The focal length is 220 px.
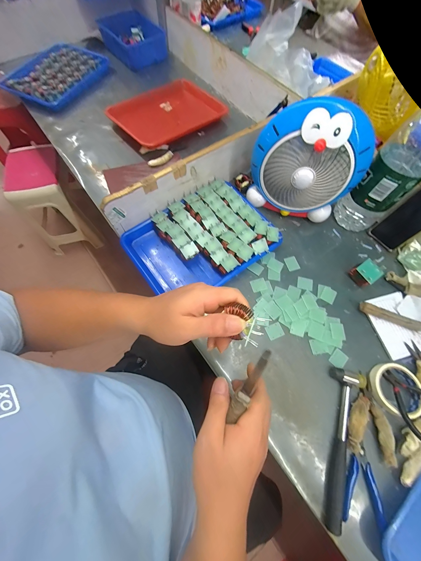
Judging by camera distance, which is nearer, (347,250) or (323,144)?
(323,144)

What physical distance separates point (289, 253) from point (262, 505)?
0.701 metres

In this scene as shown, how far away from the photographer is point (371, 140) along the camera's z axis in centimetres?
40.6

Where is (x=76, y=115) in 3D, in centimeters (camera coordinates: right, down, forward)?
(-47.5, -58.5, 76.5)

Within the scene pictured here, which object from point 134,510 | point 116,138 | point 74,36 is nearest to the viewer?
point 134,510

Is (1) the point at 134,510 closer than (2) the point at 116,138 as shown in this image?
Yes

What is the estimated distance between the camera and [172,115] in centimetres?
80.8

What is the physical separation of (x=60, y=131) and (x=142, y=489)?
95.8 centimetres

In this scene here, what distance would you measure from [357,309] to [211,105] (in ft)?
2.836

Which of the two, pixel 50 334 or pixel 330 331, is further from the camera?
pixel 330 331

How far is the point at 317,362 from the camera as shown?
0.447m

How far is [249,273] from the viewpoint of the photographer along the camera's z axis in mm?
517

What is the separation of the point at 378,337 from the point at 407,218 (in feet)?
2.072

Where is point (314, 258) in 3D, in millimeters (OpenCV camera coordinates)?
(265, -56, 550)

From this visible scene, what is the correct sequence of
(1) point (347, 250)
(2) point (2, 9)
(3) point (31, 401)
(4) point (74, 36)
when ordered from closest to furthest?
(3) point (31, 401), (1) point (347, 250), (2) point (2, 9), (4) point (74, 36)

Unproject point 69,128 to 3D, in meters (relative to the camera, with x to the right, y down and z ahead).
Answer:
(-0.477, -0.515, 0.731)

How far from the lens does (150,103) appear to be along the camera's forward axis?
0.761 metres

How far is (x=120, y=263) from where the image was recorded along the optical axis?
4.685 ft

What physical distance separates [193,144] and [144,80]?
1.603 ft

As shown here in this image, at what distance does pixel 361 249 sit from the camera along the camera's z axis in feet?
1.837

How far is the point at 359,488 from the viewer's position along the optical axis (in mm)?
375

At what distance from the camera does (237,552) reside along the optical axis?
21.2 cm

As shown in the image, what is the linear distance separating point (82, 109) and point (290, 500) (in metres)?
1.892
